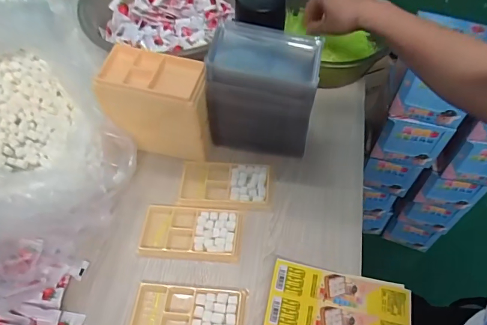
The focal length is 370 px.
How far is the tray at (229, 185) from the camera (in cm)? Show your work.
Endpoints: (181, 183), (269, 187)
Physical size: about 12.7 cm
Size in pixels = sqrt((269 - 181)^2 + (187 - 183)^2) = 88 px
Depth = focal length * physical size / size in pixels = 370 * 12.7 / 88 = 53.4 cm
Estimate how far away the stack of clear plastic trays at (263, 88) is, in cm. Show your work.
Endpoints: (270, 28), (245, 150)
Physical size: about 17.7 cm
Size in pixels = sqrt((270 - 245)^2 + (150 - 28)^2) = 125 px
Depth = focal length * physical size / size in pixels = 370 * 17.7 / 125 = 52.4 cm
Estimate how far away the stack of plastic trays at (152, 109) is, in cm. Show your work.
Endpoints: (96, 96), (206, 96)
Physical size: about 15.6 cm
Size in pixels = 206 - 96 = 110 px
Depth = focal length * physical size / size in pixels = 370 * 15.6 / 110 = 52.5 cm
